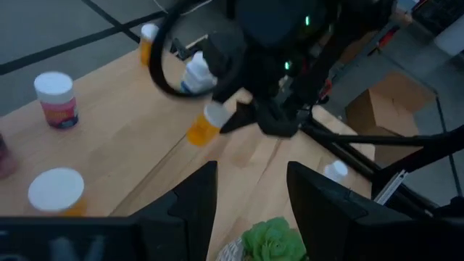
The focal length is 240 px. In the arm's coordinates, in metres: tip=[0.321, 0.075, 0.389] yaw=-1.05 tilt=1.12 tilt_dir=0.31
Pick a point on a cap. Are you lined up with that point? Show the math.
Cap: pixel (55, 192)
Where the gripper would land if lowered vertically: below the image
Offset right in the image ≈ -0.125 m
Offset up in the image ≈ 0.049 m
Image right, in the arm's axes = (cos(yaw), sin(yaw)) = (cos(-1.05), sin(-1.05)) = (0.498, -0.867)
Image up, in the arm's axes = (-sin(yaw), cos(yaw)) = (0.867, 0.498)
Move = offset right × image right + offset up × image up = -0.125 × (0.498, -0.867) + 0.049 × (0.867, 0.498) = (-0.020, 0.133) m
Target = tip + move = (0.321, 0.075) + (-0.020, 0.133) = (0.301, 0.208) m
Length of the move = √((-0.020)² + 0.133²) = 0.134 m
Lined up (within 0.02 m)? 0.134 ≥ 0.02, so no
